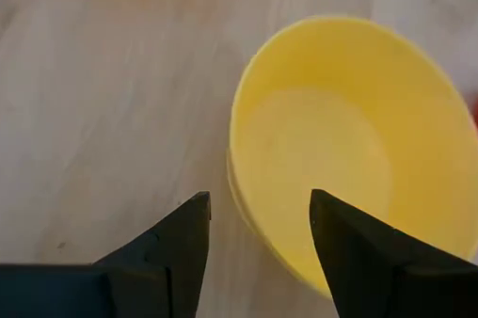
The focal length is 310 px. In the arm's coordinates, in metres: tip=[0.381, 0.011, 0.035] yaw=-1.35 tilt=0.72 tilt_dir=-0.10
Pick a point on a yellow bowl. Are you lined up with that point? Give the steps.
Yellow bowl: at (353, 126)
Going straight down, the gripper lands at: (229, 213)
Error right in the picture ~ 0.071 m
Error up in the picture ~ 0.051 m
Picture right, in the arm's axes = (cos(yaw), sin(yaw)) = (cos(-1.35), sin(-1.35)) = (0.219, -0.976)
Picture up, in the arm's axes = (-sin(yaw), cos(yaw)) = (0.976, 0.219)
Move = error right * picture right + error up * picture up = 0.071 * (0.219, -0.976) + 0.051 * (0.976, 0.219) = (0.065, -0.058) m
Goal = tip + move = (0.381, 0.011) + (0.065, -0.058) = (0.446, -0.047) m
Distance to move = sqrt(0.065**2 + (-0.058)**2) = 0.087 m
Lined up (within 0.02 m)? 0.087 >= 0.02, so no
